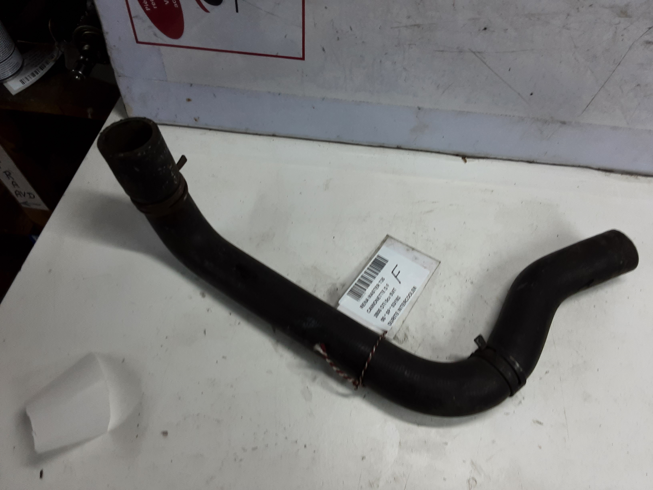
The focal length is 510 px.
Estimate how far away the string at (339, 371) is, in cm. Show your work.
Endpoints: (313, 347), (377, 346)
Physical size ≈ 6.1 cm
Size in pixels = √((377 − 313)² + (347 − 346)²) = 64 px
Depth = focal length × physical size / size in pixels = 510 × 6.1 / 64 = 48.6 cm
